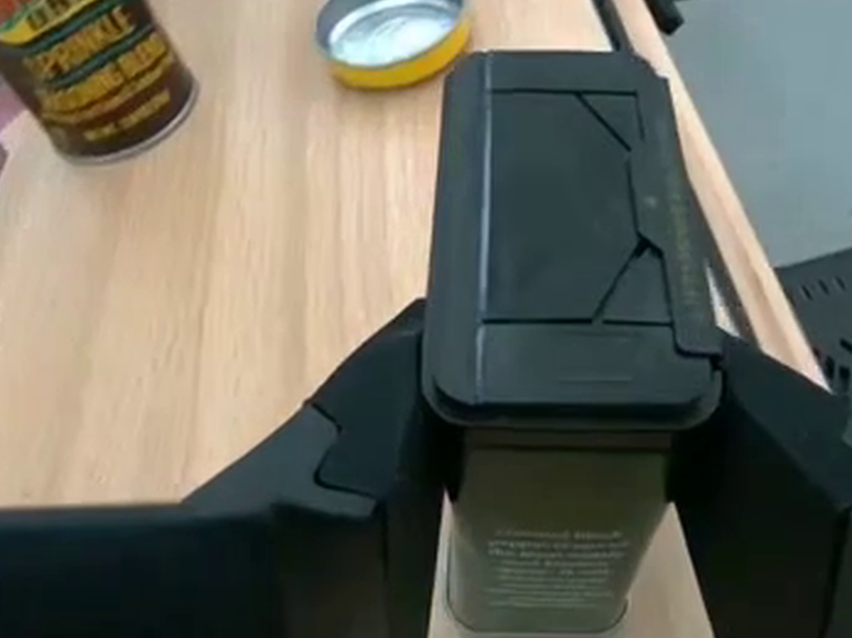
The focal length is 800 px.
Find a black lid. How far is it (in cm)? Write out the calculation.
Position in the image: (568, 305)
Edge pixels: (433, 240), (696, 240)
Size in the image = 696 - 433 = 263 px
Actual size ≈ 2.7 cm
Distance = focal length * actual size / size in the image = 800 * 2.7 / 263 = 8.2 cm
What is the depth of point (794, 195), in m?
1.282
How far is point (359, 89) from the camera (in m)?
0.230
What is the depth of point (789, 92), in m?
1.432
